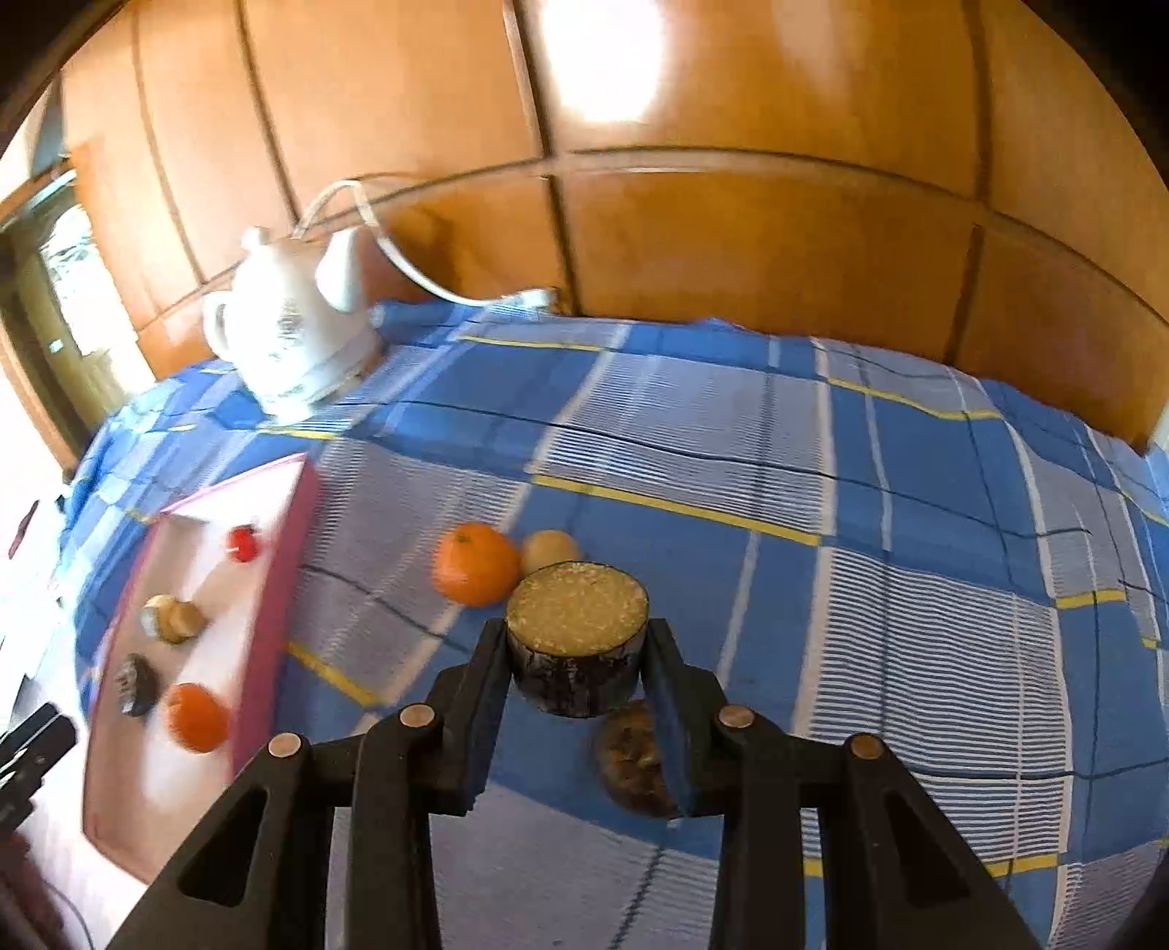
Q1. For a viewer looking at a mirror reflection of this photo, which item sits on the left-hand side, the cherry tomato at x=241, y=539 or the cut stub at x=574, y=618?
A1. the cut stub

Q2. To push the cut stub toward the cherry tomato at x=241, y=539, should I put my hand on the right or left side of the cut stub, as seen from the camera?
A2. right

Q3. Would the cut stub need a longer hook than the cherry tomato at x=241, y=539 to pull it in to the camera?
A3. no

